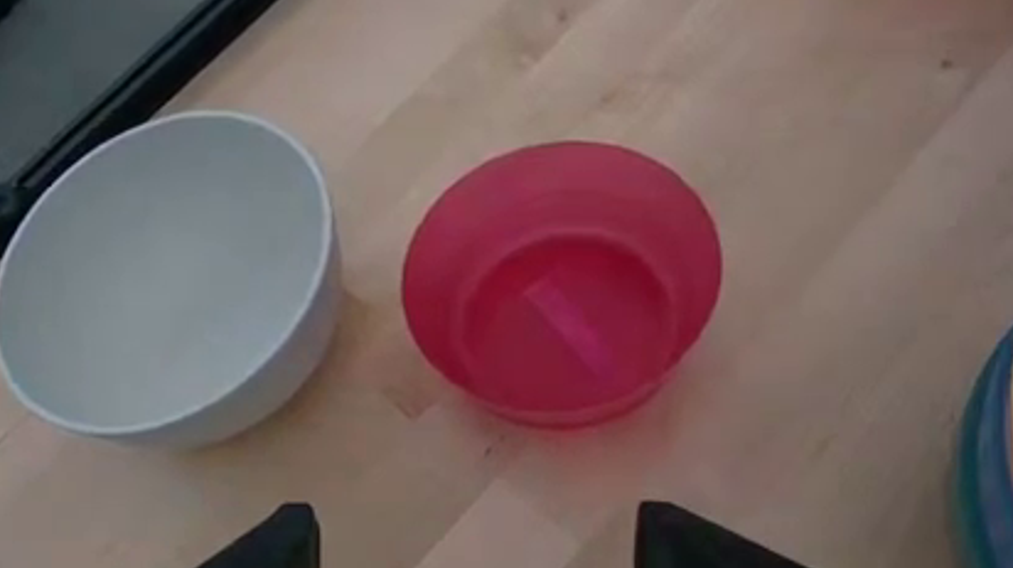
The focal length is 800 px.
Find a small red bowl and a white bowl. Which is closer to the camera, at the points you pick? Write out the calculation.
Small red bowl: pixel (566, 281), depth: about 34.3 cm
White bowl: pixel (170, 271), depth: about 38.5 cm
Compare the depths: 34.3 < 38.5
Closer to the camera: small red bowl
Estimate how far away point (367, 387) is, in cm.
35.0
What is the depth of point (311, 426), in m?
0.349
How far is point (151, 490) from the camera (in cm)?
35.7
